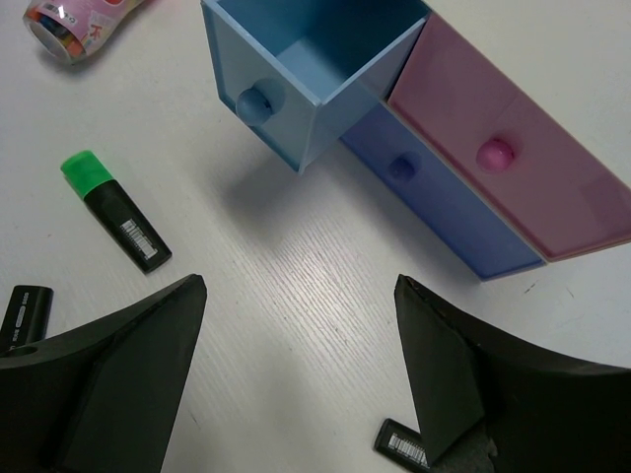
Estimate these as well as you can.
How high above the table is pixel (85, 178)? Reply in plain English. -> Relative to the table, the height of pixel (85, 178) is 16 mm.
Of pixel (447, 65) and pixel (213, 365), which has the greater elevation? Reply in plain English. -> The one that's higher is pixel (447, 65).
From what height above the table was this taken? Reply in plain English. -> The camera is 298 mm above the table.
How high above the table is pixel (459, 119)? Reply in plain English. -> Relative to the table, the height of pixel (459, 119) is 116 mm.
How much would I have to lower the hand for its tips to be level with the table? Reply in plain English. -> To bring its tips level with the table, the hand must descend 151 mm.
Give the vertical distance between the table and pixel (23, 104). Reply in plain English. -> Measured up from the table, pixel (23, 104) is at 0 mm.
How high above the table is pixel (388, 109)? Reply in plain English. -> Pixel (388, 109) is 80 mm above the table.
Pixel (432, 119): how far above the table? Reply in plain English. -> Relative to the table, the height of pixel (432, 119) is 100 mm.
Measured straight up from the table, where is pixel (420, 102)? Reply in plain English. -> Pixel (420, 102) is 104 mm above the table.
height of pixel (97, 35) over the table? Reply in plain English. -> Pixel (97, 35) is 24 mm above the table.
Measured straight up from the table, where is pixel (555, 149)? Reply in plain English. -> Measured up from the table, pixel (555, 149) is at 148 mm.
